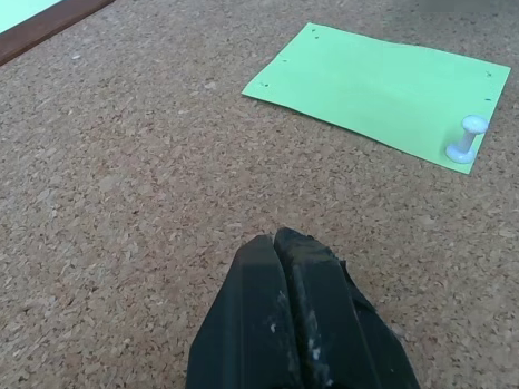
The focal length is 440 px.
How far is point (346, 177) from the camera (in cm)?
12.3
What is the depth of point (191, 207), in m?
0.118
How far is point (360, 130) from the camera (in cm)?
13.5
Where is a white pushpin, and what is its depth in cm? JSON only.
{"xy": [459, 152], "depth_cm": 12.5}
